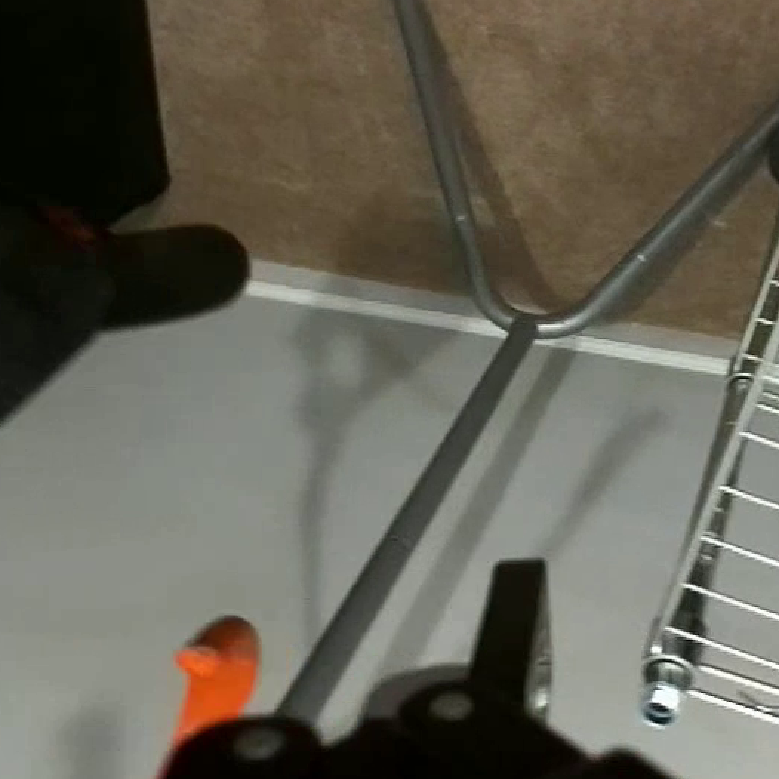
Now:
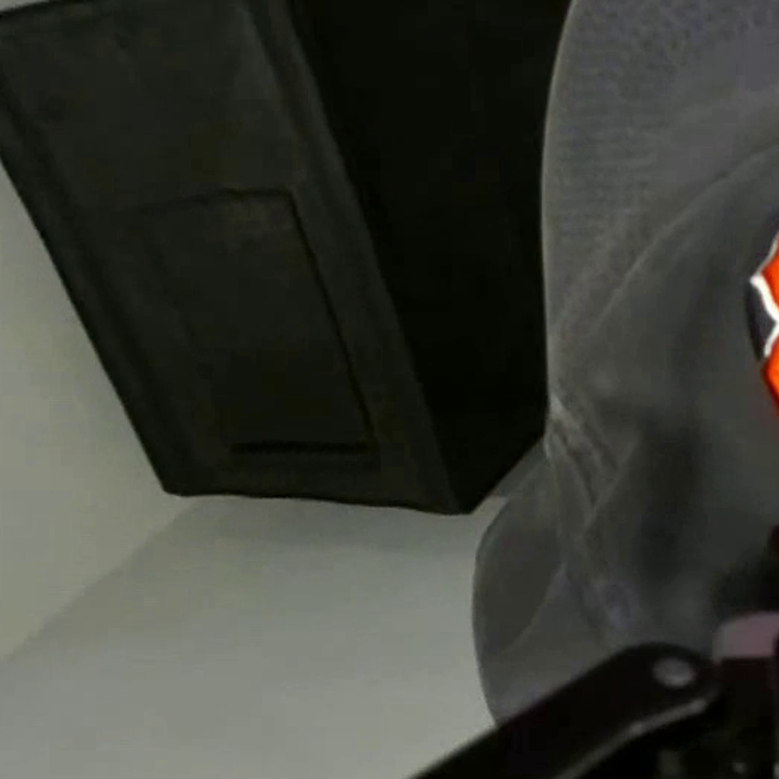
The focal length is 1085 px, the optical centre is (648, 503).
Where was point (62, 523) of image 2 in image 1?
out of view
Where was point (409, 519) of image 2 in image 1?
out of view
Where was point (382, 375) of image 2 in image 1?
out of view
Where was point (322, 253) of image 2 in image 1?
out of view
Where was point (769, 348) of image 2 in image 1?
out of view
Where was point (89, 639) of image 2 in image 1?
out of view
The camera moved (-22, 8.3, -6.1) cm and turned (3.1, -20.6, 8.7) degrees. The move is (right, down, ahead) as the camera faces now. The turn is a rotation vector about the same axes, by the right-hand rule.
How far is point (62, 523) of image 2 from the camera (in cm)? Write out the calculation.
Match in image 1: out of view, so can't triangulate
Depth ≈ 146.4 cm
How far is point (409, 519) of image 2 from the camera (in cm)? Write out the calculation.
Match in image 1: out of view, so can't triangulate
Depth ≈ 151.5 cm
